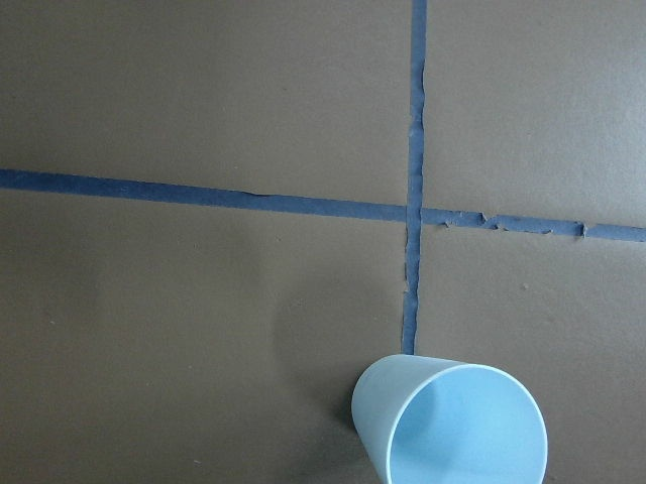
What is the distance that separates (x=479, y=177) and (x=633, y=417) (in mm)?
201

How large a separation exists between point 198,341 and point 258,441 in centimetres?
6.5

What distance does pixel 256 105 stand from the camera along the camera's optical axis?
0.881ft

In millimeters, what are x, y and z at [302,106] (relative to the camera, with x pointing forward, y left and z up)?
(275, 12, 81)

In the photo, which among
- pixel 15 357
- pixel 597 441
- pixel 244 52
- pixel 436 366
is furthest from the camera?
pixel 597 441

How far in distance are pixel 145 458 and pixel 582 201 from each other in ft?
1.03

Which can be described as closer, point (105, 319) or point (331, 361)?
point (105, 319)

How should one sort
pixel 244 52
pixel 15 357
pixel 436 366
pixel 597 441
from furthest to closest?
pixel 597 441 → pixel 244 52 → pixel 15 357 → pixel 436 366

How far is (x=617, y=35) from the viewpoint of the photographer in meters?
0.33

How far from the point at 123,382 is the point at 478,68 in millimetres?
284

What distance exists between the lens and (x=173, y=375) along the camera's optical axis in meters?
0.25

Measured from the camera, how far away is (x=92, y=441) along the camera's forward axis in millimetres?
240

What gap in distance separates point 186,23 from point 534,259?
10.15 inches

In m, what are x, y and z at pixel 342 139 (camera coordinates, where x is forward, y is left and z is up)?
(0.280, -0.011, 0.063)

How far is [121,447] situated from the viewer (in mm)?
244

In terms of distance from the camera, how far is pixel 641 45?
0.34 metres

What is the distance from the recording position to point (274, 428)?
26.3 cm

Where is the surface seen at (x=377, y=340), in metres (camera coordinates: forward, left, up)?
(0.280, -0.032, -0.057)

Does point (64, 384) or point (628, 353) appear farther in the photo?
point (628, 353)

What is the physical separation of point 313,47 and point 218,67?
0.06m

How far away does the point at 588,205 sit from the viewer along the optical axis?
322mm

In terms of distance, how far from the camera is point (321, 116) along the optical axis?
278 mm

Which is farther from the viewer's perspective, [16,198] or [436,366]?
[16,198]
